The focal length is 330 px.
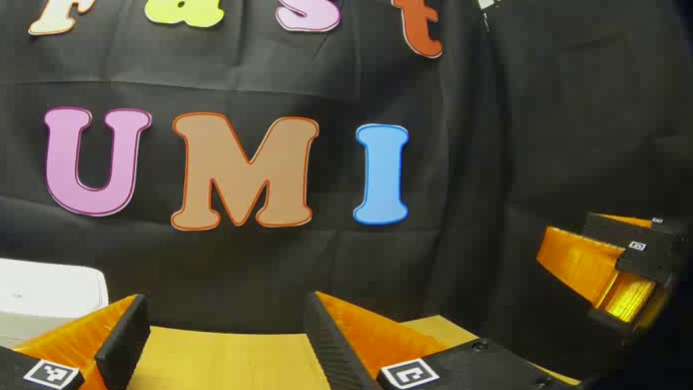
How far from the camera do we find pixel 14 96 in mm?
427

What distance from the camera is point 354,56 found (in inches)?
29.55

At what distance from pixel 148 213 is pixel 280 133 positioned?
1.190 ft

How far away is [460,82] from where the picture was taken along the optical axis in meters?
0.75

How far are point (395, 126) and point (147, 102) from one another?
0.60m

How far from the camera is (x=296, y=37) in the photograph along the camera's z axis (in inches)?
28.04

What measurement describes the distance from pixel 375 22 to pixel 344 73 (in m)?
0.21

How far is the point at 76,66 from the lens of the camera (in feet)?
1.64

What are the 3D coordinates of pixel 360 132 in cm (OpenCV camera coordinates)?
(3.6, -16.4, 74.6)

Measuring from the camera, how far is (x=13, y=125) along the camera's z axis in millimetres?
434

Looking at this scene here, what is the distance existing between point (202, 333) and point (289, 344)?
22.0 cm

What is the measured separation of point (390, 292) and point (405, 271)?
0.07 m

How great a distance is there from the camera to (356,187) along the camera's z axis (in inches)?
30.03

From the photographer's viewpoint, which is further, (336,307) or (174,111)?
(174,111)

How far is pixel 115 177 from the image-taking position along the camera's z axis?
558 mm

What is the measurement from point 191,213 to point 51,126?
0.43 m

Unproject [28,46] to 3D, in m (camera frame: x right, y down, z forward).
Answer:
(-0.821, -0.443, 0.427)

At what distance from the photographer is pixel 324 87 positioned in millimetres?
723

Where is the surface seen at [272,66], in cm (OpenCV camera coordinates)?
(-16.2, -34.7, 68.6)
